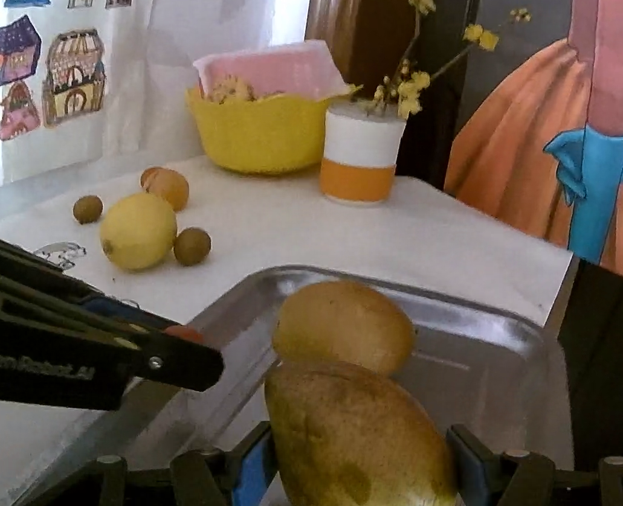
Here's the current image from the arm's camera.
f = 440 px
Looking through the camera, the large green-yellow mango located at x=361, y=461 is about 10.1 cm away.
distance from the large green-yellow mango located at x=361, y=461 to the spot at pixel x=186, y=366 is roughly 6.7 cm
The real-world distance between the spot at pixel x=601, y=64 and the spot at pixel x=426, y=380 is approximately 61.3 cm.
